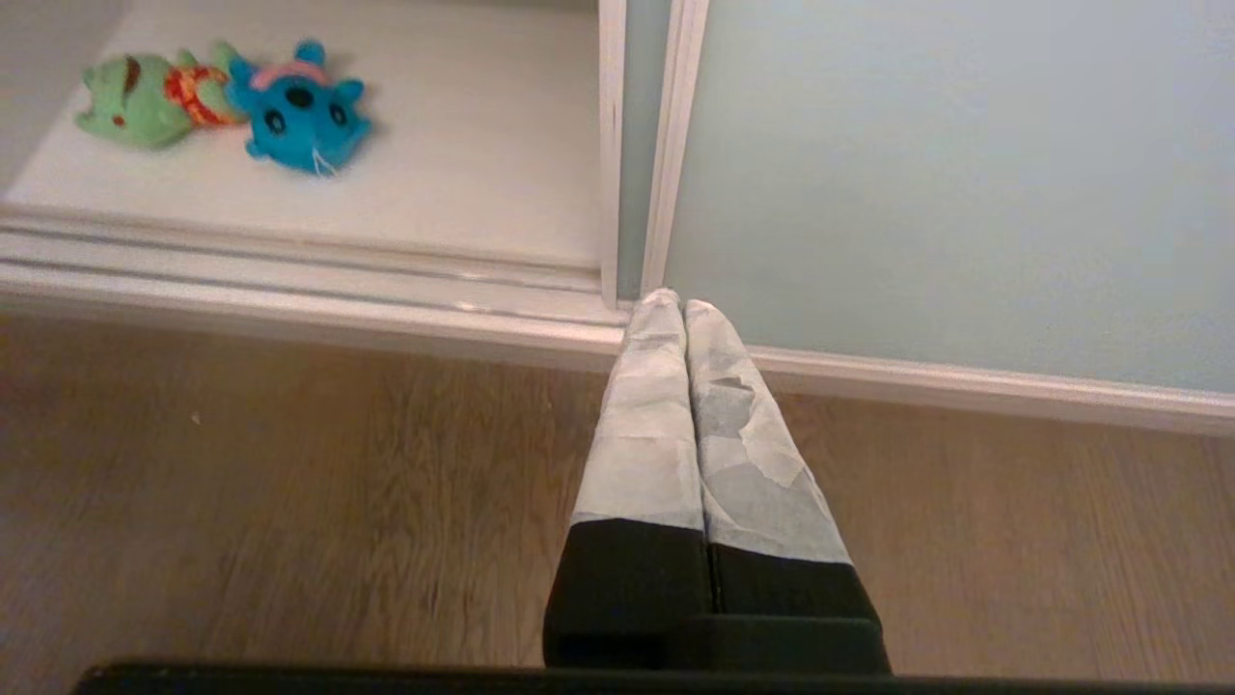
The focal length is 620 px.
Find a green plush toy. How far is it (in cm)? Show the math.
Pixel: (156, 99)
Opposite edges: (152, 55), (164, 145)
Size in pixels = sqrt((164 - 152)**2 + (145 - 55)**2) = 91 px
Actual size ~ 10.6 cm
Depth = focal length * actual size / size in pixels = 620 * 10.6 / 91 = 72.2 cm
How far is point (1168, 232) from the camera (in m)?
0.471
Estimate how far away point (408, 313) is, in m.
0.722
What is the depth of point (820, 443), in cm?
76.4
